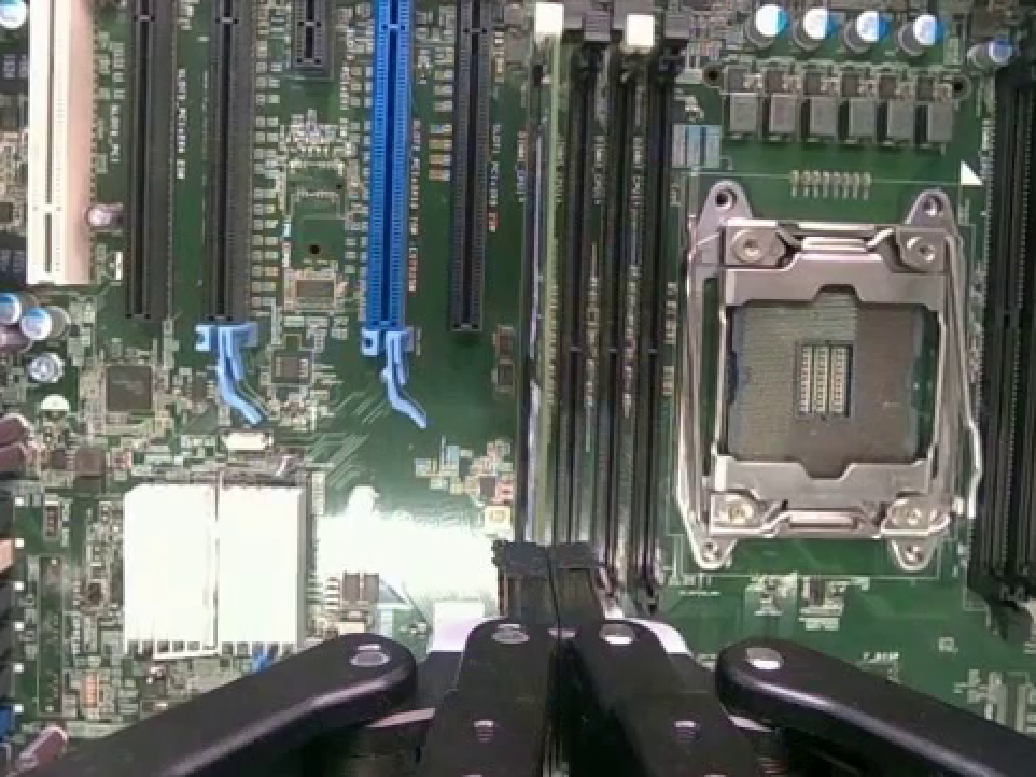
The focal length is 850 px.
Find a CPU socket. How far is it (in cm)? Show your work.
Pixel: (826, 392)
Opposite edges: (824, 537), (830, 222)
Size in the image = √((830 - 824)² + (537 - 222)²) = 315 px
True size ≈ 8.3 cm
Depth = focal length · true size / size in the image = 850 · 8.3 / 315 = 22.4 cm
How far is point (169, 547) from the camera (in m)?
0.214
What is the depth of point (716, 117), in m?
0.224
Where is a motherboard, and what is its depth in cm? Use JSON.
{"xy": [645, 179], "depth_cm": 22.2}
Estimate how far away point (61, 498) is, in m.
0.222
